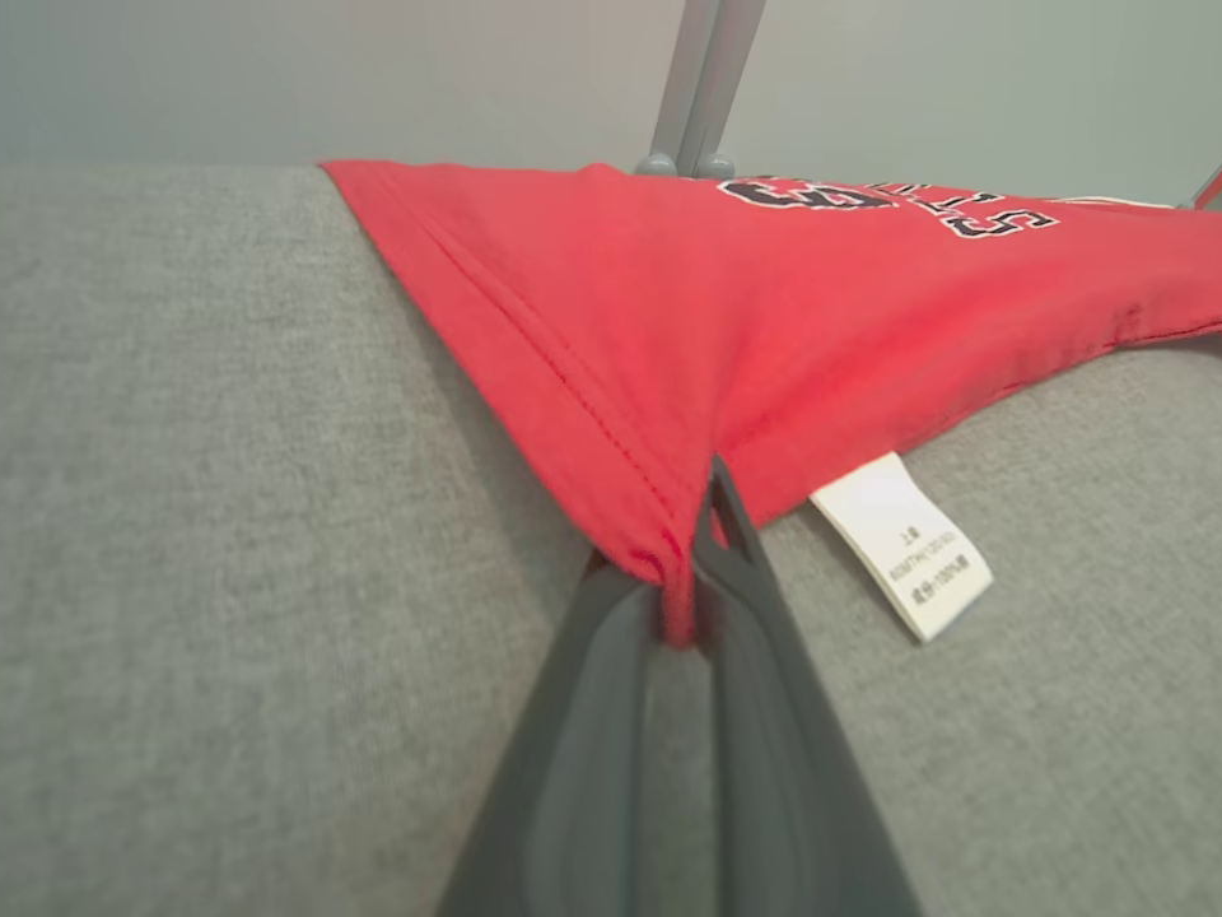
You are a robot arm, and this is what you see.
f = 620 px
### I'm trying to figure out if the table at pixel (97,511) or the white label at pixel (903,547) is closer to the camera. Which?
The table.

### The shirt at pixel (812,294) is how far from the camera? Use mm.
154 mm.

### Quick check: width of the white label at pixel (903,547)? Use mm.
32 mm.

